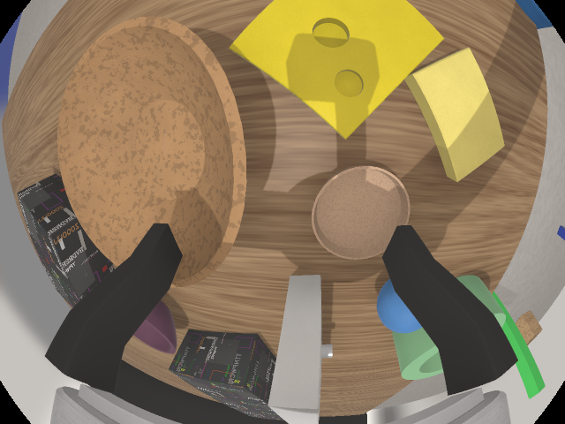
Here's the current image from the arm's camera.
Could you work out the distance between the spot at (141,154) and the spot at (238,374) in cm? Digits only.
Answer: 19.3
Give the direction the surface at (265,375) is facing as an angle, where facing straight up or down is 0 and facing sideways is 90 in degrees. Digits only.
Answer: 90
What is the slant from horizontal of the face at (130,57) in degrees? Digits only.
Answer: 53
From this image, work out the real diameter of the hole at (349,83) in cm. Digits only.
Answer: 1.4
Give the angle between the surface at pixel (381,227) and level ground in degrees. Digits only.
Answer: 0
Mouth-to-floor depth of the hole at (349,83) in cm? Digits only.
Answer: 0.3
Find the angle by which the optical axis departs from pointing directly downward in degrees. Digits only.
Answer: 26
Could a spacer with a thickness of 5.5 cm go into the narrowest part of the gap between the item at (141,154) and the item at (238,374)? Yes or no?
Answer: yes
